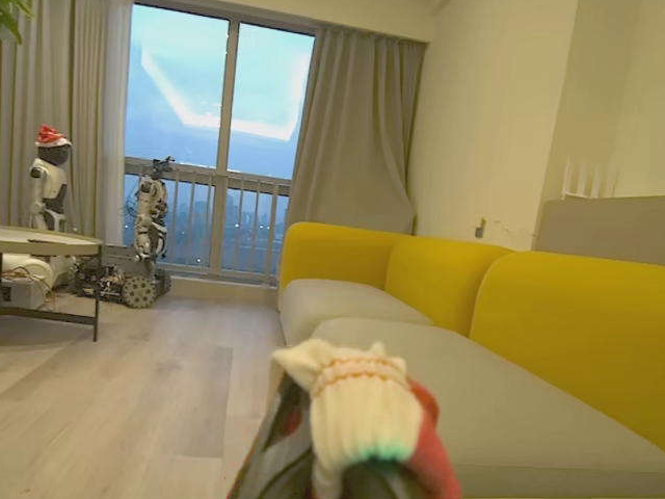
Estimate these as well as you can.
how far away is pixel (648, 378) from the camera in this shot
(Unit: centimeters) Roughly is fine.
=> 106
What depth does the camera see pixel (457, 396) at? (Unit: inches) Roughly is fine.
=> 42
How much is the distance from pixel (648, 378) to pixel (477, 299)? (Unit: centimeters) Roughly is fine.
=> 89
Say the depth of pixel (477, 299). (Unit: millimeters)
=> 1941
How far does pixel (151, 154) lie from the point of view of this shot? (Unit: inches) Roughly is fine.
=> 161
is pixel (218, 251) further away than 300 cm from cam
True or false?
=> True.
